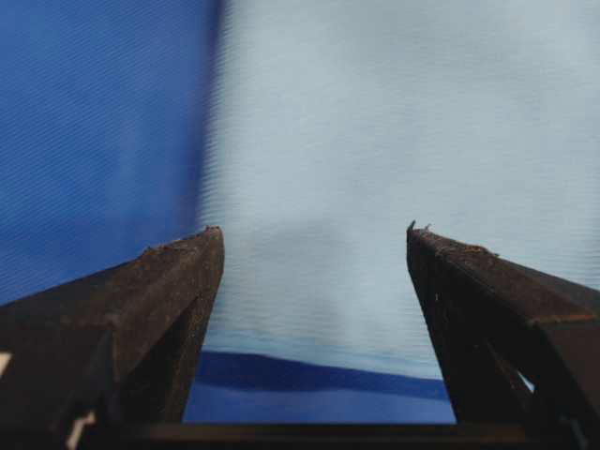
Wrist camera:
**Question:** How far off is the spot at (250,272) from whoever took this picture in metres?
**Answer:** The camera sees the spot at (250,272) at a depth of 0.196 meters.

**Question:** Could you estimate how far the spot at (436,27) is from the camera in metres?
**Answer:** The z-distance from the camera to the spot at (436,27) is 0.220 meters.

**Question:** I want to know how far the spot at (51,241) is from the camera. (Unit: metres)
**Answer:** From the viewpoint of this photo, the spot at (51,241) is 0.202 meters away.

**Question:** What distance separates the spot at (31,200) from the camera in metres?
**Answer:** The z-distance from the camera to the spot at (31,200) is 0.204 meters.

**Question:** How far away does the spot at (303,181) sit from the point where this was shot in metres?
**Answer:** The range from the camera to the spot at (303,181) is 0.204 meters.

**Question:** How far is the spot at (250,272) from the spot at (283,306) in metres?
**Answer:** In the real scene, the spot at (250,272) and the spot at (283,306) are separated by 0.015 meters, point to point.

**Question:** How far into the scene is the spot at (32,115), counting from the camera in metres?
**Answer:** The spot at (32,115) lies at roughly 0.210 meters from the camera.

